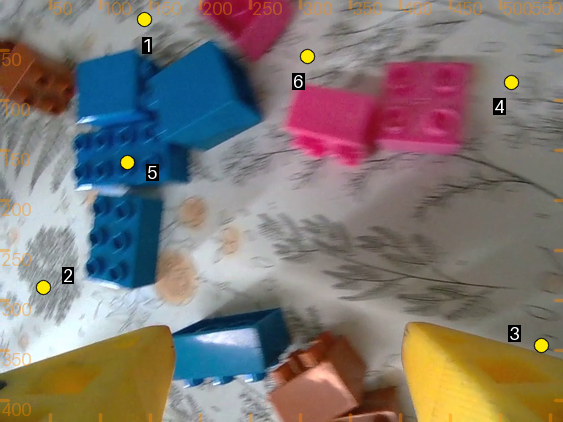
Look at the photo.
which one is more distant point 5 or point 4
point 5
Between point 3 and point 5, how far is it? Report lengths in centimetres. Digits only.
20
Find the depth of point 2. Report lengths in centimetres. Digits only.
22
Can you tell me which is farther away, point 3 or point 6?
point 6
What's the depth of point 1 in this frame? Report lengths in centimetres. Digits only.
20
